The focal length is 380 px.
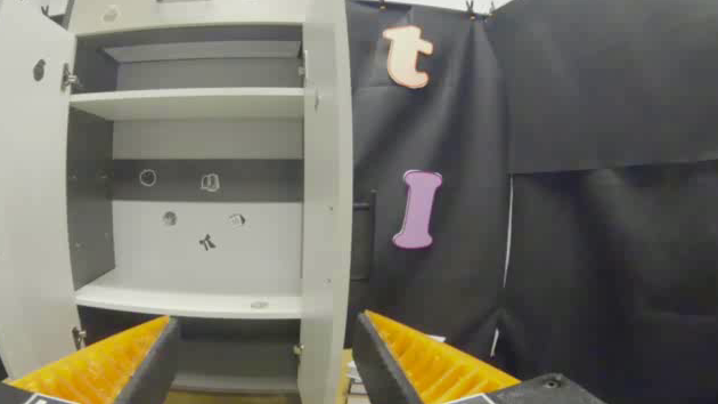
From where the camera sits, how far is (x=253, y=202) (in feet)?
2.969

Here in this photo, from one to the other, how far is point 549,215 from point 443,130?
0.521 m

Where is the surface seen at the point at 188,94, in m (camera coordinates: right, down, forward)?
(-0.302, -0.224, 0.581)

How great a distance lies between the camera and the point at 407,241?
1.311 meters

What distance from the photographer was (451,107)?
51.92 inches

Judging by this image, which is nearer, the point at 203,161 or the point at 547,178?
the point at 203,161

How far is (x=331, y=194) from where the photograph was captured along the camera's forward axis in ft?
1.456

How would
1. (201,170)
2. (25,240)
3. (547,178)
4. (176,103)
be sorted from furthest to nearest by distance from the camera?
(547,178) → (201,170) → (176,103) → (25,240)

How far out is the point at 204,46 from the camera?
0.714 m

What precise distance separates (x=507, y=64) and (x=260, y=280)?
127.0 centimetres

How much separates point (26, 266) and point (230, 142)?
60.9cm

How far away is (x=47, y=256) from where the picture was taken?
1.467ft

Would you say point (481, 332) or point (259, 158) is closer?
point (259, 158)

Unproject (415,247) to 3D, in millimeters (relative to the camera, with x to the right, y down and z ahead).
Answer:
(211, 185, 1318)

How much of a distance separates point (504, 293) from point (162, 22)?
1515 mm

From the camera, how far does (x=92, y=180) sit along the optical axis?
65.6cm

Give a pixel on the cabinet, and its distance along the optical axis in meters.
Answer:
[192, 146], 0.850 meters

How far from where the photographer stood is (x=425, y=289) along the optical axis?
1.335 metres
